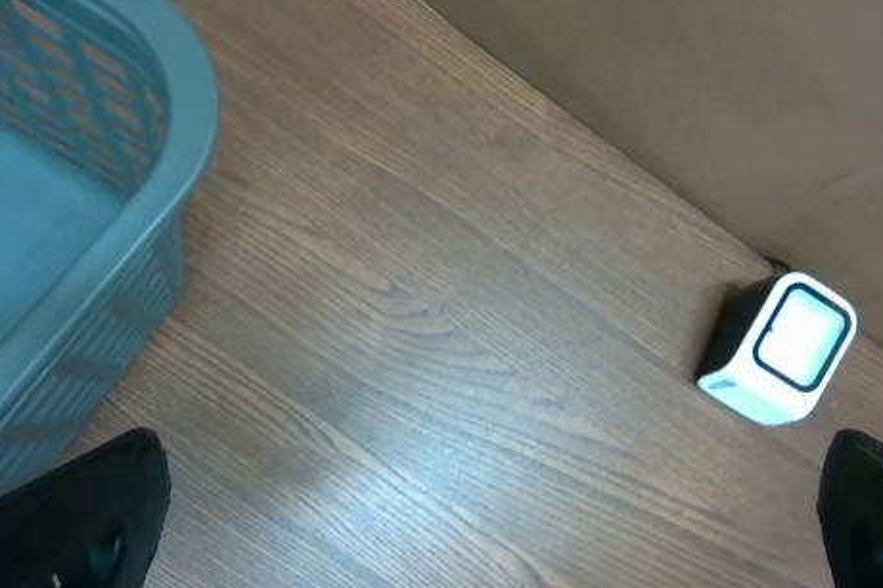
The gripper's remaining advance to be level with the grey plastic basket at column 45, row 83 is 0.28 meters.
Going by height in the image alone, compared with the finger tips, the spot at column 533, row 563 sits lower.
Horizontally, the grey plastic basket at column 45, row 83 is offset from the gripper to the left.
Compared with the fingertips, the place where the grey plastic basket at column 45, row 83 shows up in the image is higher.
